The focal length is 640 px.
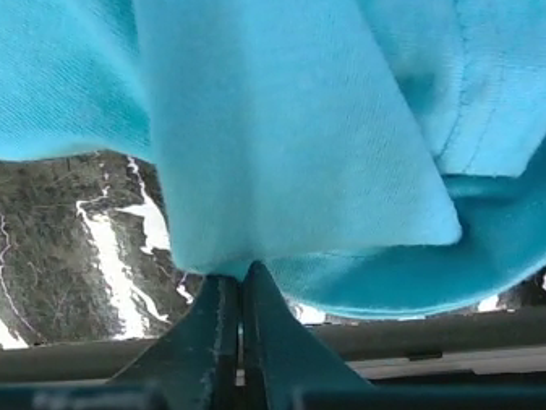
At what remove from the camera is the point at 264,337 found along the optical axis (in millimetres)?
98

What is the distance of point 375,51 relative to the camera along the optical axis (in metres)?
0.100

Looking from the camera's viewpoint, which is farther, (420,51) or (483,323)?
(483,323)

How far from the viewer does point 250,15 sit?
0.095m

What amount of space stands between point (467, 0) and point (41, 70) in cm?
7.2

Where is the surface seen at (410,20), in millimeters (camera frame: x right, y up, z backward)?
(22, 30, -102)

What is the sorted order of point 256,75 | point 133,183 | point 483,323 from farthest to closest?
point 483,323 → point 133,183 → point 256,75

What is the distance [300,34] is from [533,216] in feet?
0.187

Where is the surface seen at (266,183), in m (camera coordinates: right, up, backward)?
(-0.001, 0.004, -0.112)

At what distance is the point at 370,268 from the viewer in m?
0.130

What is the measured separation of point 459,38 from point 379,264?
0.049 metres

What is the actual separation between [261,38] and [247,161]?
0.072 ft

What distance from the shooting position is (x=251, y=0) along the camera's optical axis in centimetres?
9.4

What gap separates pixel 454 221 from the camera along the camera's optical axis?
0.393 feet

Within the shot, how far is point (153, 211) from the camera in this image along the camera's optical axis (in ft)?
0.457

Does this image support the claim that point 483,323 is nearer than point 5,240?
No

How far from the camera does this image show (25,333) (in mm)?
164

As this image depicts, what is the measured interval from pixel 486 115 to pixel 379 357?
10.5cm

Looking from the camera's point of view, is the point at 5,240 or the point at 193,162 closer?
the point at 193,162

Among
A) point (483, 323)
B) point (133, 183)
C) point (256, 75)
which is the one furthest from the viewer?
point (483, 323)

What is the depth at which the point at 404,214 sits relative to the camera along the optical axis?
116mm

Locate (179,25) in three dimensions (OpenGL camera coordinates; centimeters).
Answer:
(-1.4, 2.7, -9.5)
